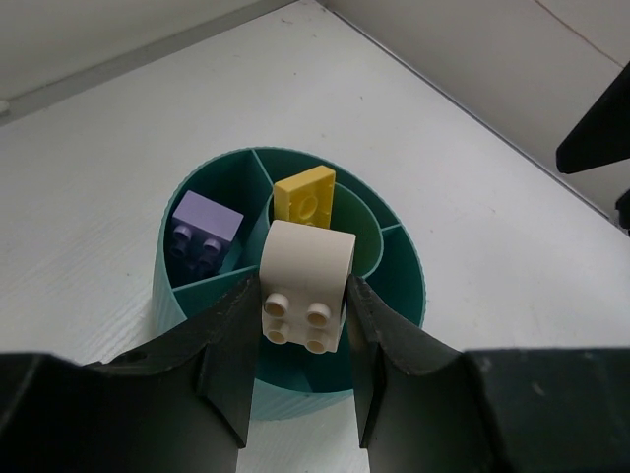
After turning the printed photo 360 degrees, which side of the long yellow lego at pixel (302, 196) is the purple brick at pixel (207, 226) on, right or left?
Left.
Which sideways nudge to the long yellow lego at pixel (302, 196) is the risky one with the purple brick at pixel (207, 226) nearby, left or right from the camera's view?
Left.
